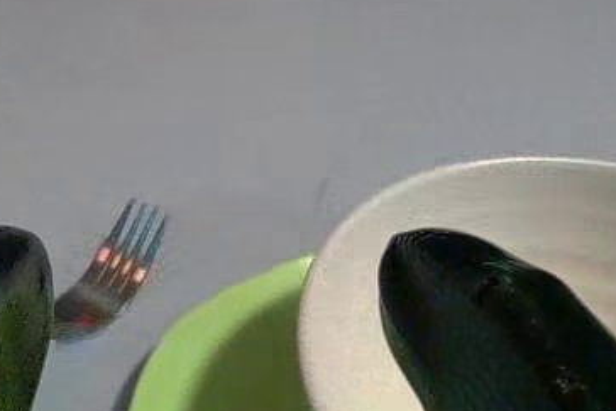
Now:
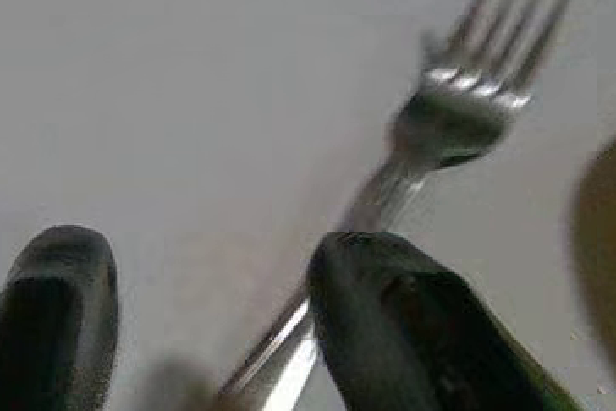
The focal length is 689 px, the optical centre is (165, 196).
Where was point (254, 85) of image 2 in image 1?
out of view
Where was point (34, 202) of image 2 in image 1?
out of view
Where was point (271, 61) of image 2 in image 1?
out of view
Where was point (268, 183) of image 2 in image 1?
out of view
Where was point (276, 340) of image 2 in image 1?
out of view
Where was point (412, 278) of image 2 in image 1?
on the gripper
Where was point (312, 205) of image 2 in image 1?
out of view
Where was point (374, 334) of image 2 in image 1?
on the gripper
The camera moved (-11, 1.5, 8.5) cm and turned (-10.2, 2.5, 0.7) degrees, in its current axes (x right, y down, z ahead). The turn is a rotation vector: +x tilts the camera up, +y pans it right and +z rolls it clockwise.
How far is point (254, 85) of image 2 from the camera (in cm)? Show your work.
In image 1: out of view, so can't triangulate
Depth ≈ 18.8 cm
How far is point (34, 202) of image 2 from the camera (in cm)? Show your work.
In image 1: out of view, so can't triangulate
Depth ≈ 16.4 cm
